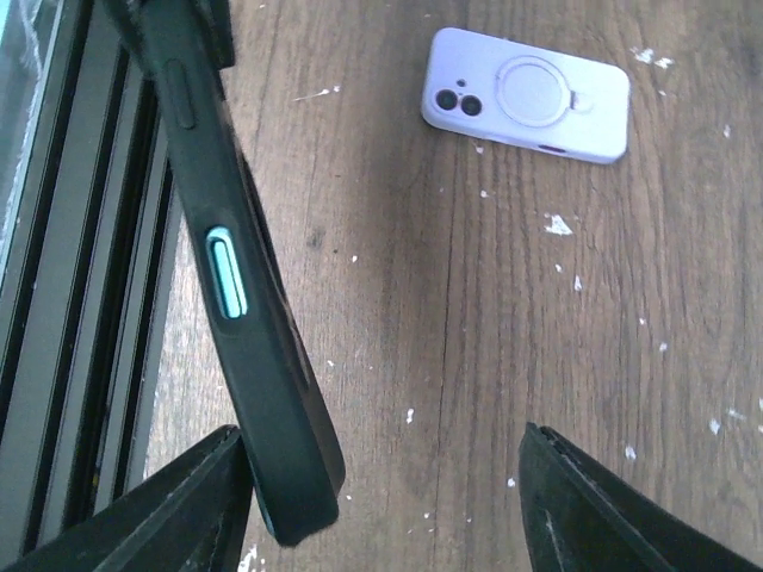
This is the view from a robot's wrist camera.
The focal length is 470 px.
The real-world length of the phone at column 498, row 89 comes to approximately fifteen centimetres.
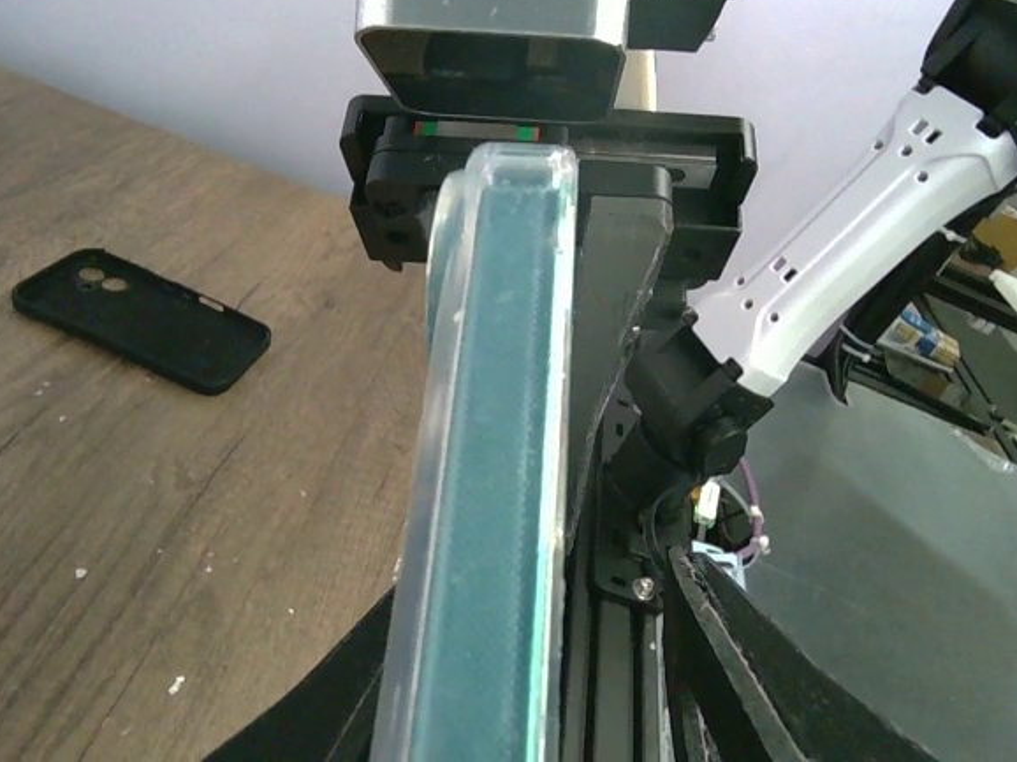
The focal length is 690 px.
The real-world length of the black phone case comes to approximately sixteen centimetres.
